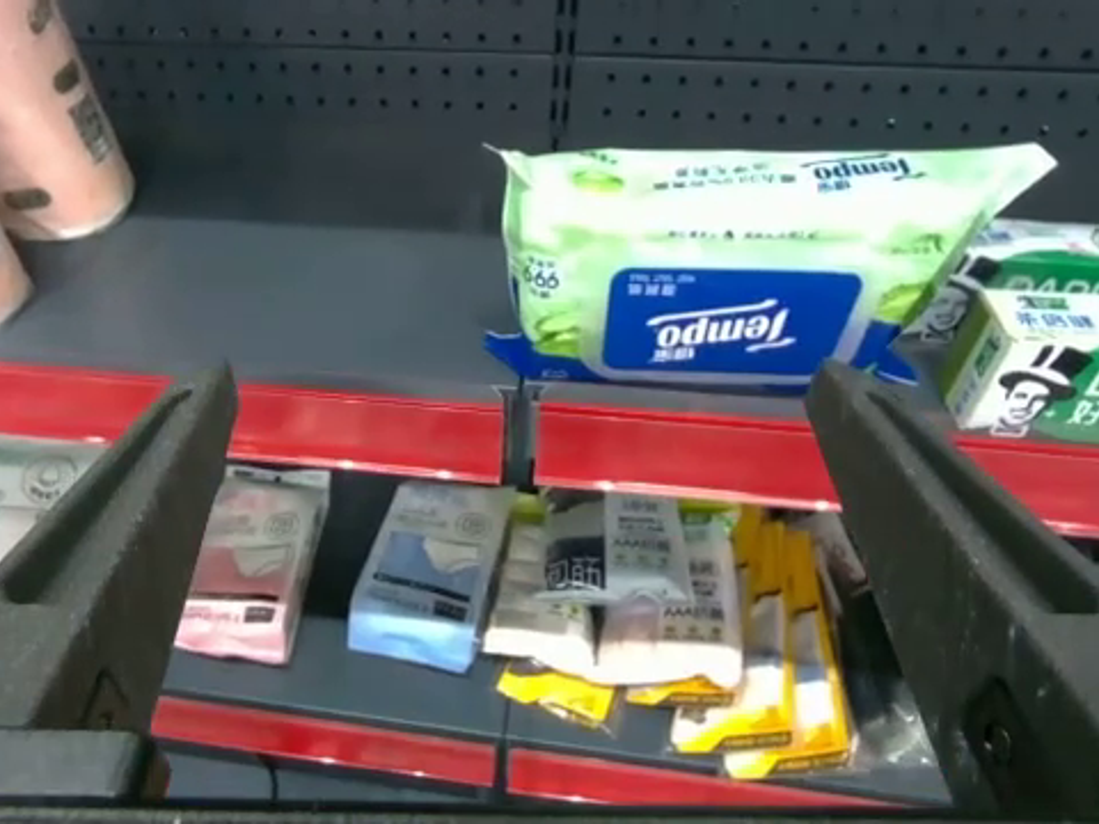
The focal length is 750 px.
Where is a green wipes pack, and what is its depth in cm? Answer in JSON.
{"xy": [720, 266], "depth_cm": 29.6}
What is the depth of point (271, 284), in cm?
42.5
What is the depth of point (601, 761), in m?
0.700
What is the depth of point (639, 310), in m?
0.315
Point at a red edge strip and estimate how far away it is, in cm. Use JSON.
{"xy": [195, 722], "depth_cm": 70.2}
